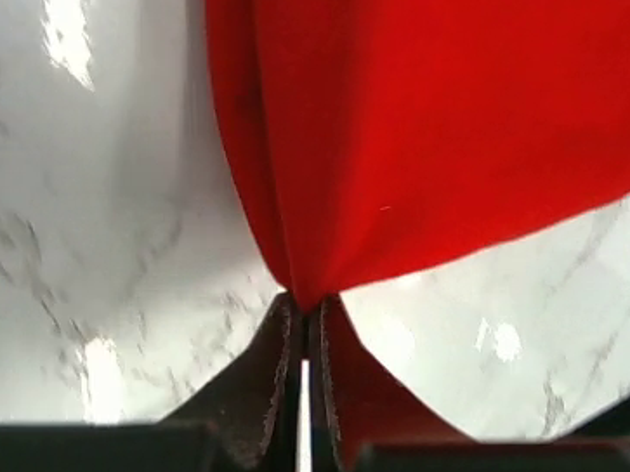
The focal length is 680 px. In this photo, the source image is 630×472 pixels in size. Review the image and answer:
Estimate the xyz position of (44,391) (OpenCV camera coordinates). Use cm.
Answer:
(-5.8, 3.3, 14.6)

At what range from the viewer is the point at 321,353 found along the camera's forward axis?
0.348ft

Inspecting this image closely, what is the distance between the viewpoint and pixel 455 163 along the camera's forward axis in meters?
0.18

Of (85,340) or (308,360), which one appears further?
(85,340)

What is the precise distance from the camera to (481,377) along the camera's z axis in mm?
255

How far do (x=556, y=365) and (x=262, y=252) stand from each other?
184 mm

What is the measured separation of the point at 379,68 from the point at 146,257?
0.06 m

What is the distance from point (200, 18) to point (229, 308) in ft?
0.23

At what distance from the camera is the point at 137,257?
0.472ft

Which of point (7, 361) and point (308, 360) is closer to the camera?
point (308, 360)

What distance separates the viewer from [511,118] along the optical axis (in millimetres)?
185

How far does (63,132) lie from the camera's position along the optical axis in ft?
0.40

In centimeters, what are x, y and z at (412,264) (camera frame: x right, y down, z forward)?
(2.6, 0.8, 18.1)

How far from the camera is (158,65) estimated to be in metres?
0.13

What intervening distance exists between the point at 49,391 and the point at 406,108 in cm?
10.1

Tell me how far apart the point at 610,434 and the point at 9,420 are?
0.33 meters

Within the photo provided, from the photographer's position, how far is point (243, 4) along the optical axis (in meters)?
0.13

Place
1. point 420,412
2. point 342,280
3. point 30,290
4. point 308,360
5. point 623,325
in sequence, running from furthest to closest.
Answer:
point 623,325 → point 342,280 → point 30,290 → point 308,360 → point 420,412

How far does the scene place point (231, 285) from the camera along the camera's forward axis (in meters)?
0.16

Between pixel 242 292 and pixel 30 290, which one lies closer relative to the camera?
pixel 30 290

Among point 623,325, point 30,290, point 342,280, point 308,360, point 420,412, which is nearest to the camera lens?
point 420,412

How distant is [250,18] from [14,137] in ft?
0.16

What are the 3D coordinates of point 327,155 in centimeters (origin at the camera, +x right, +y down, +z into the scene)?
(0.3, -1.7, 14.4)
